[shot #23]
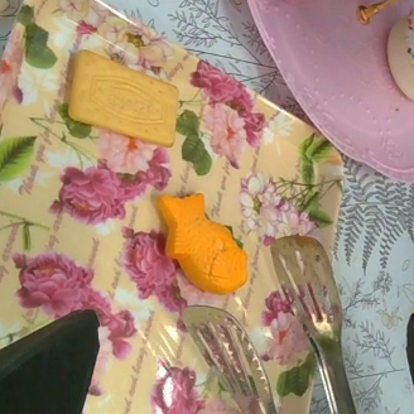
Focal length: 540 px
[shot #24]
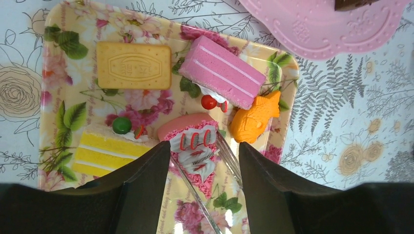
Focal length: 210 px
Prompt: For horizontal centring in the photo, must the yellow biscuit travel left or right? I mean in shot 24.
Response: right

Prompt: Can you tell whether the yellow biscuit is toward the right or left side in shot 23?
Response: left

